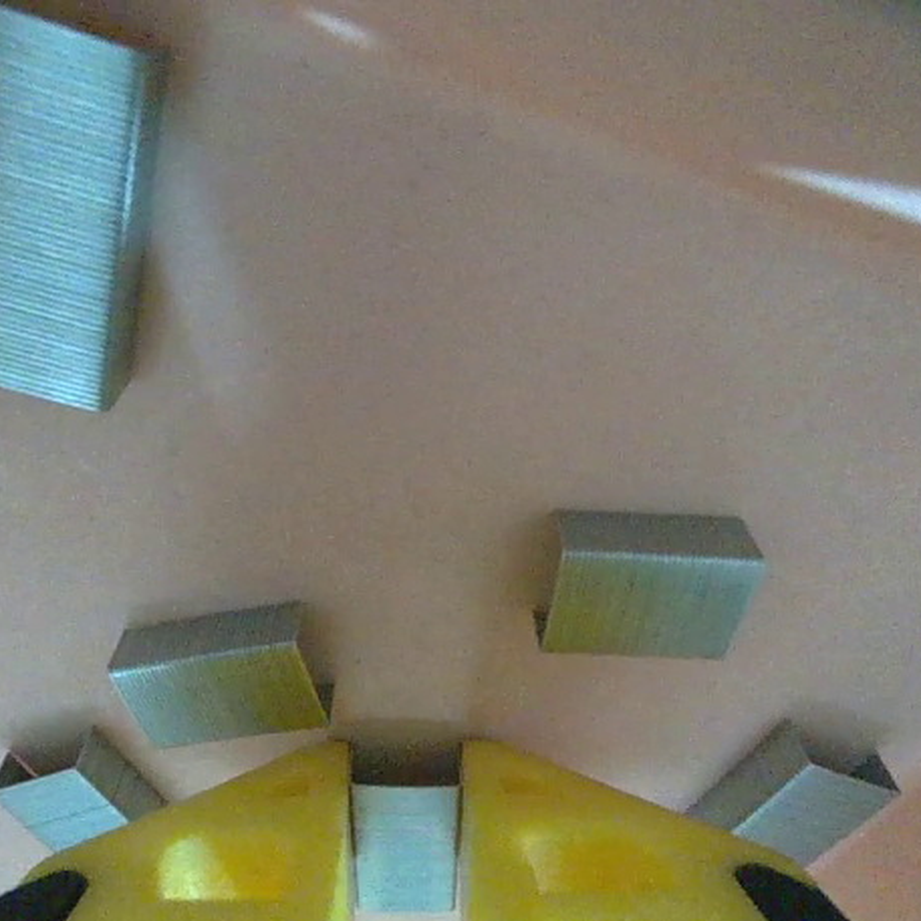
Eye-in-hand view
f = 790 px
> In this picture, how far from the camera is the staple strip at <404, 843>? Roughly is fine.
From where the picture was taken, the staple strip at <404, 843> is about 9 cm away.
